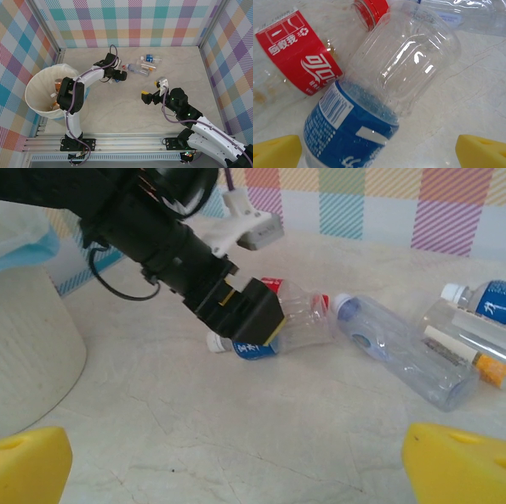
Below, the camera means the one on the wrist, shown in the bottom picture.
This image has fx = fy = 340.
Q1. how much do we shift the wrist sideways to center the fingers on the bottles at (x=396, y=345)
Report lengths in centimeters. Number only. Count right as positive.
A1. 17.8

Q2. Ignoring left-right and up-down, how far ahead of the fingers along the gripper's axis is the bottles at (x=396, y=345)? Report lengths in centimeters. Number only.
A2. 24.4

